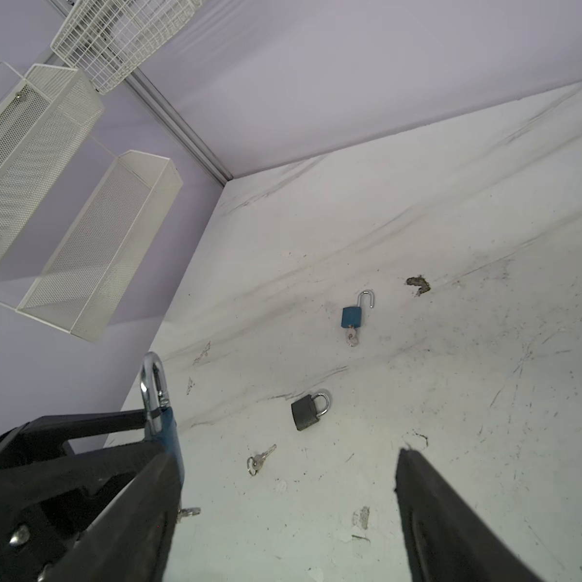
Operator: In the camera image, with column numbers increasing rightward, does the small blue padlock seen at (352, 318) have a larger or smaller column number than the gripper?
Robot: larger
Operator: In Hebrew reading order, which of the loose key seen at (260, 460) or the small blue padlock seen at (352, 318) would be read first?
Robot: the small blue padlock
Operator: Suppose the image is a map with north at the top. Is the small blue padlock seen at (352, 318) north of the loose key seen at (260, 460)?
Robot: yes
